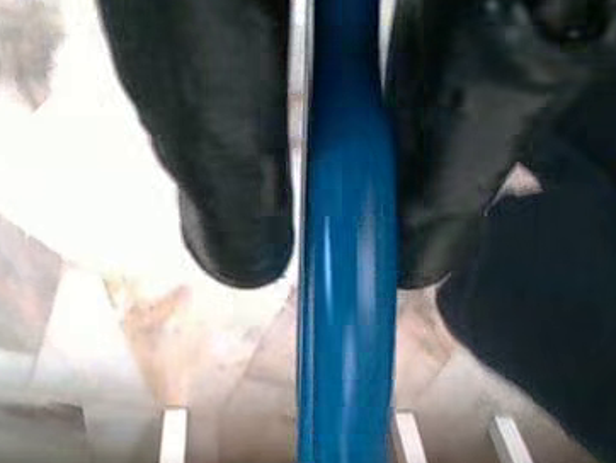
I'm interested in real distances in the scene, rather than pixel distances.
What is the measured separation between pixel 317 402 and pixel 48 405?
114.2cm

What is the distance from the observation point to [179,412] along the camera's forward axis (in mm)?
1125

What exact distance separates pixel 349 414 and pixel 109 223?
88.6 cm

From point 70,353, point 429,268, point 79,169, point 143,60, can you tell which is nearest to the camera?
point 143,60

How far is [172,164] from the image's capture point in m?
0.072

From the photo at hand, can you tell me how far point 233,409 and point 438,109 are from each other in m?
1.123

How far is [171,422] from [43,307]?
0.934ft

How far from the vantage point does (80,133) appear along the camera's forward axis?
84.1 centimetres

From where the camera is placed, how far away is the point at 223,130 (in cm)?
7.0

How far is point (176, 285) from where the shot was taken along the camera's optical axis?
0.977 m

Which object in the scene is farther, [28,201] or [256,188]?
[28,201]

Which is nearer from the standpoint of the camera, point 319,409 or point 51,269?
point 319,409

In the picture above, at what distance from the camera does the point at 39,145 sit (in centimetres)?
84.5

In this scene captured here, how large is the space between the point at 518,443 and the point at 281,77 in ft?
3.967

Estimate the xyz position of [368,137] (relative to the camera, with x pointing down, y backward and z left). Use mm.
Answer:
(-9, -68, -6)

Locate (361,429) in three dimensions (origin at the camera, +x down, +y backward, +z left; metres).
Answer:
(0.020, -0.067, -0.005)

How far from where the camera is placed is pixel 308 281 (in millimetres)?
69

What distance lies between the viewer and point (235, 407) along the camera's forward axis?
113.9cm

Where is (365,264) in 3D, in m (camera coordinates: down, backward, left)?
(0.003, -0.066, -0.005)

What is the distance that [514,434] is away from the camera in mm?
1171

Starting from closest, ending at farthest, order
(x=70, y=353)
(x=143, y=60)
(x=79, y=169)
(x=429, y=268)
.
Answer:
(x=143, y=60)
(x=429, y=268)
(x=79, y=169)
(x=70, y=353)

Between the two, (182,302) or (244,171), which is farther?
(182,302)
